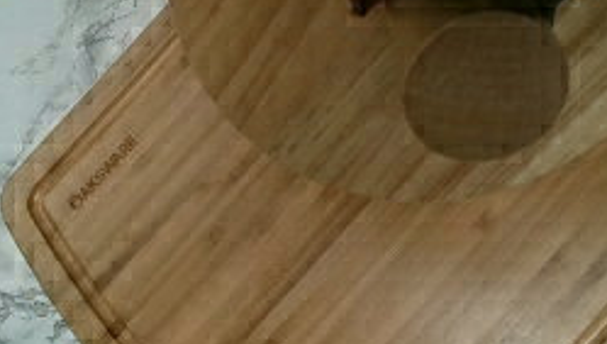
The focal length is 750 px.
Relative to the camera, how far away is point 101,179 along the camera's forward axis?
1.342ft

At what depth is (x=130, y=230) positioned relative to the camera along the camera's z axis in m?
0.401

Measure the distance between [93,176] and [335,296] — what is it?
5.79 inches

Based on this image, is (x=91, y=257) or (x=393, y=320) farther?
(x=91, y=257)

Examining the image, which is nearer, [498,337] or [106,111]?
[498,337]

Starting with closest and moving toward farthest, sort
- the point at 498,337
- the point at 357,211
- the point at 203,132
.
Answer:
1. the point at 498,337
2. the point at 357,211
3. the point at 203,132

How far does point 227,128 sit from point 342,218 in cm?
7.9

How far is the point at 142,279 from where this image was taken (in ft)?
1.296

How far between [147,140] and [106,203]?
40 mm

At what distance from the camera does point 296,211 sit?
1.255ft

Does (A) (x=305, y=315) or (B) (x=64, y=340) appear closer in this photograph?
(A) (x=305, y=315)

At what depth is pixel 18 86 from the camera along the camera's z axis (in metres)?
0.450

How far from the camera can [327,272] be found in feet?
1.226

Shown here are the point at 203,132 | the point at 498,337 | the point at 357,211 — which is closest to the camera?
the point at 498,337

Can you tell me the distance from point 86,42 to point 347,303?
218mm

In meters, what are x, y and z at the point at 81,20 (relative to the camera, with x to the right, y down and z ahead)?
(-0.132, -0.090, 0.447)

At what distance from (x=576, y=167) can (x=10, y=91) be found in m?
0.321

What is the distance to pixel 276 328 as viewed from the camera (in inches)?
14.77

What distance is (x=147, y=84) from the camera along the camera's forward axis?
0.414m

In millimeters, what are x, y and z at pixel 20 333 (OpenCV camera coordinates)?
(-156, 89, 423)

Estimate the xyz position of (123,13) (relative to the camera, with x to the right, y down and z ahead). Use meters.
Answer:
(-0.106, -0.094, 0.441)

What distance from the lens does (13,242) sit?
0.433 metres

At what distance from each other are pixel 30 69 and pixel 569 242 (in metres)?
0.317
